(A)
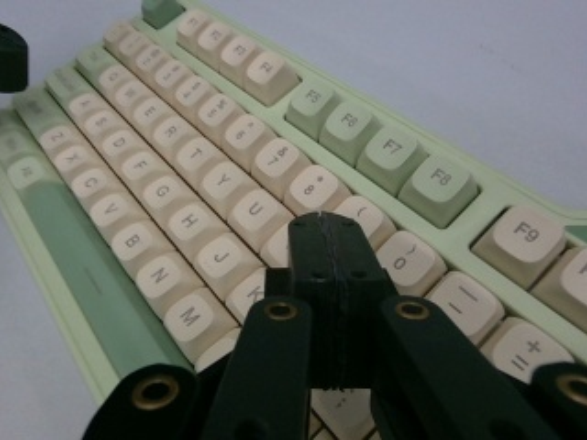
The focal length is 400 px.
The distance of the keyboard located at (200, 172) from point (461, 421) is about 5 in.
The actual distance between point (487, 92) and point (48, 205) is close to 8 in.
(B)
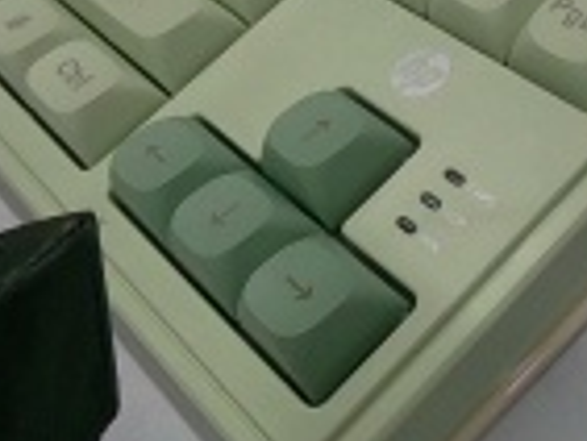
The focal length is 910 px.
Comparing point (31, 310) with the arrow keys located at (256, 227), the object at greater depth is the arrow keys located at (256, 227).
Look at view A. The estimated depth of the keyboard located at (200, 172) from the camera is 6 in.
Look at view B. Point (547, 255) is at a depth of 5 in.
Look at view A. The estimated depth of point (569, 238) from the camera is 4 in.
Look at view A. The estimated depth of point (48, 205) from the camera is 6 in.
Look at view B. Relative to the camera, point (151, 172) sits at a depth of 6 in.
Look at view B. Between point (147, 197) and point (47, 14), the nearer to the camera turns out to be point (147, 197).
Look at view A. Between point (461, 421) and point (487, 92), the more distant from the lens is point (487, 92).
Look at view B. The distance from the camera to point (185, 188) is 6 in.
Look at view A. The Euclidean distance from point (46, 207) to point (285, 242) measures 4 in.
